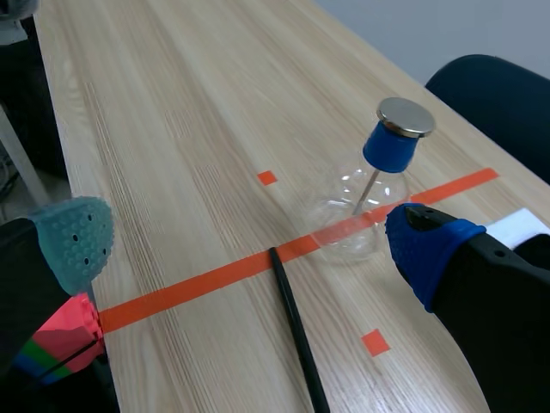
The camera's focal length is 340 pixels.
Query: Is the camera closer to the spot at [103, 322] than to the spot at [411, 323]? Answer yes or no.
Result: yes
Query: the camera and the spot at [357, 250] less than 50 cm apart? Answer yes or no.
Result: yes
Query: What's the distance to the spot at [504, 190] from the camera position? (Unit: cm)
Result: 47
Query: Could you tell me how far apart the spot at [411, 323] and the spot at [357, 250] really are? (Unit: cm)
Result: 8
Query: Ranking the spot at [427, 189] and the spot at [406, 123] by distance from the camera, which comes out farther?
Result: spot at [427, 189]
